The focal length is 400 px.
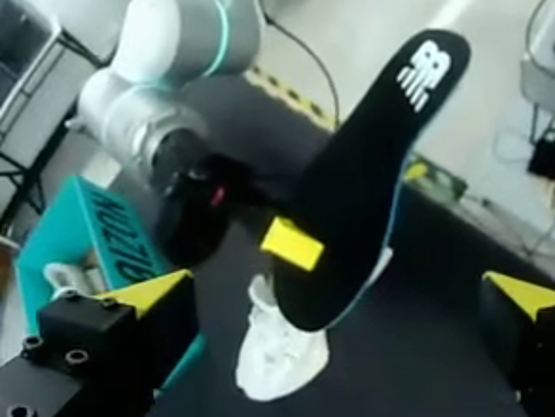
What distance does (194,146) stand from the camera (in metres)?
0.36

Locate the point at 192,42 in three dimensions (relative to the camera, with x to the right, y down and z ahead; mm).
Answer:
(-97, -175, 402)

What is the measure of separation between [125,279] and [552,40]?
119.1cm

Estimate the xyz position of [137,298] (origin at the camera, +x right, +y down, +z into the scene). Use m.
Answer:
(-0.036, 0.024, 0.096)

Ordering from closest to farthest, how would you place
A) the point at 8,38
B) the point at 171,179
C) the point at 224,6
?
the point at 171,179 < the point at 224,6 < the point at 8,38

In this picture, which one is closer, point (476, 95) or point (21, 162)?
point (476, 95)

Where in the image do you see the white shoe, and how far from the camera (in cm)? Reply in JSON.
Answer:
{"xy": [279, 353], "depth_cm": 47.9}

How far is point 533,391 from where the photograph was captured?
0.210ft

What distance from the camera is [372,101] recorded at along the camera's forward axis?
0.29m

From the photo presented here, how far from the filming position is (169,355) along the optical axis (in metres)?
0.10

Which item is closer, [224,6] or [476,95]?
[224,6]

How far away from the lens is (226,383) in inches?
23.00

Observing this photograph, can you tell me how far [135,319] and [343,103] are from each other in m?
1.65

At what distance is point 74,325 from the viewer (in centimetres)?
7.5

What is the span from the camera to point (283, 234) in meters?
0.29

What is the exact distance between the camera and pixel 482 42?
1.36 meters

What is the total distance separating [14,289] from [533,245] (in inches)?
132.61

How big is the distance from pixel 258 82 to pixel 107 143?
1.65 meters
